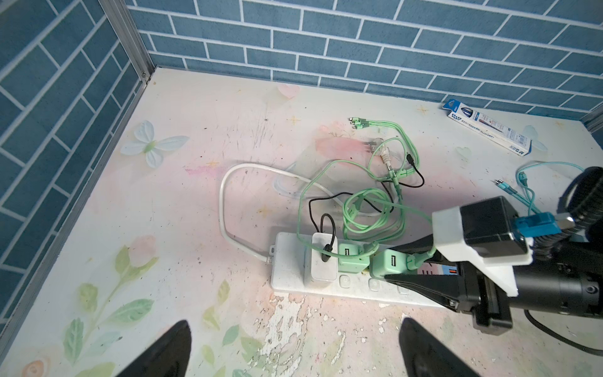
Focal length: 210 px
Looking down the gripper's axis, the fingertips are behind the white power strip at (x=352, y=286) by 15.5 centimetres.
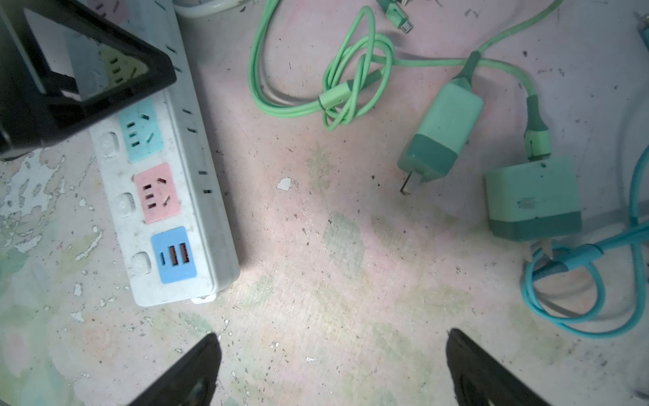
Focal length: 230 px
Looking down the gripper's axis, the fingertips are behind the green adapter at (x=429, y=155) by 6.8 centimetres.
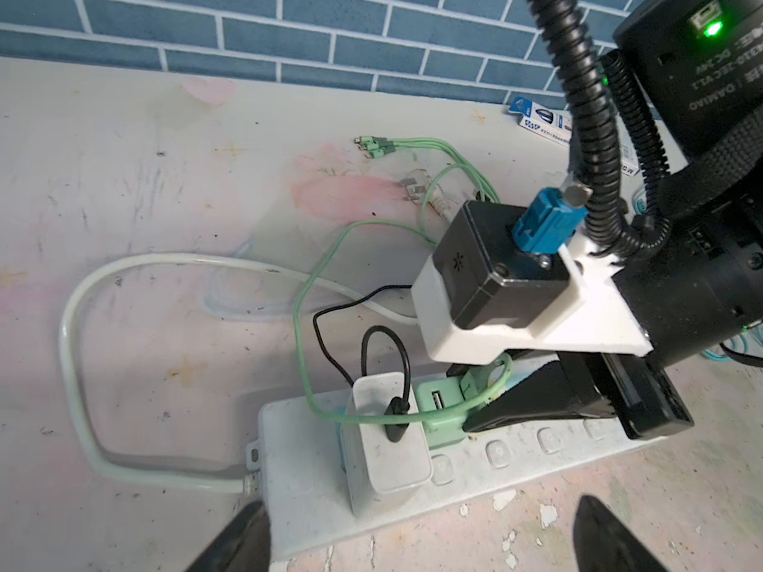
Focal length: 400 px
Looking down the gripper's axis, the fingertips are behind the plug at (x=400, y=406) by 8.9 centimetres.
